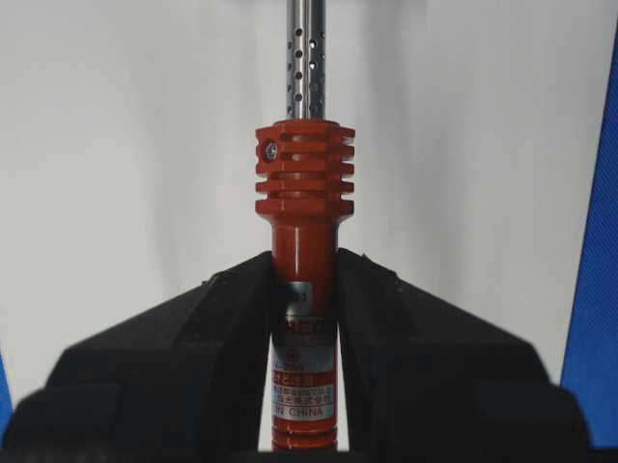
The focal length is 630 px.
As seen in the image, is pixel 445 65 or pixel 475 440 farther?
pixel 445 65

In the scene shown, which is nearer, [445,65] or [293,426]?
[293,426]

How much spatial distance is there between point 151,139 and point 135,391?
161 millimetres

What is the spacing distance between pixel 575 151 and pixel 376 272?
0.151 metres

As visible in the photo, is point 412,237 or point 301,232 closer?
point 301,232

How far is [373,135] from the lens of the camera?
232mm

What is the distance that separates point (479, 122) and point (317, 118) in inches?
4.16

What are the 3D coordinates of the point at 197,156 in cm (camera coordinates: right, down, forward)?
(-3.9, -3.0, 22.6)

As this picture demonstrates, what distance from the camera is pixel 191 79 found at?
21.6 centimetres

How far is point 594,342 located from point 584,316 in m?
0.016

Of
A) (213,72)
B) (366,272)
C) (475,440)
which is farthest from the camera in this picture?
(213,72)

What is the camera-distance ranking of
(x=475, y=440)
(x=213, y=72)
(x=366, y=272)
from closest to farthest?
(x=475, y=440) < (x=366, y=272) < (x=213, y=72)

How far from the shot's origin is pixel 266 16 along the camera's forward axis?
21.2 centimetres

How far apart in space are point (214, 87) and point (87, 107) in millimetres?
44

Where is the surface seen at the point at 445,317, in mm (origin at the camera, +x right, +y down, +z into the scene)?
(22, 12, 97)

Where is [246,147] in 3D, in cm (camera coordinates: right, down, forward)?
(-2.1, -3.4, 22.7)

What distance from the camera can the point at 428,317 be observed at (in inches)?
3.84

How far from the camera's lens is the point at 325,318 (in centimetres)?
14.8

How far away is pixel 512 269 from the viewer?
26.2 centimetres

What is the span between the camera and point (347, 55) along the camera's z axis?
0.722 ft

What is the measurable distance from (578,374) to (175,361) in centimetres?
26.1

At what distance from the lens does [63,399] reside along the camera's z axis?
71mm

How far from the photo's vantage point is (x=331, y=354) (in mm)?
150
